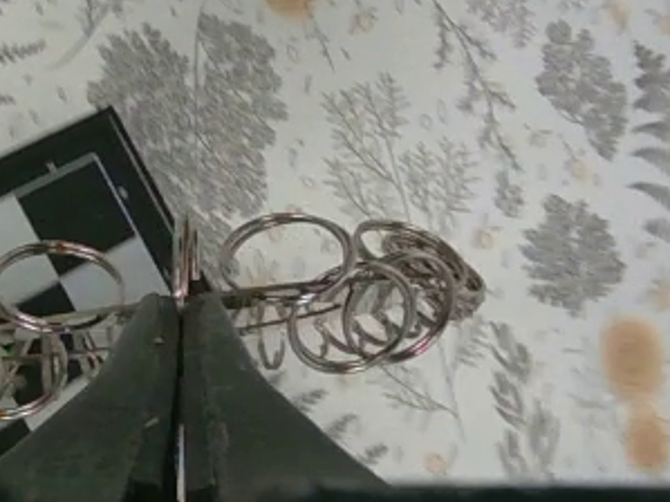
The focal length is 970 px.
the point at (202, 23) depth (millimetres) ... 418
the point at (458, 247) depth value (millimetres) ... 467
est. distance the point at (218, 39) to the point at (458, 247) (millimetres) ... 148
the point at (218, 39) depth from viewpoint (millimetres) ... 421
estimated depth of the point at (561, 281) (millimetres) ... 495
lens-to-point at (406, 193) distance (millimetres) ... 457
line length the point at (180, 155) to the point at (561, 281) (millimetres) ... 203
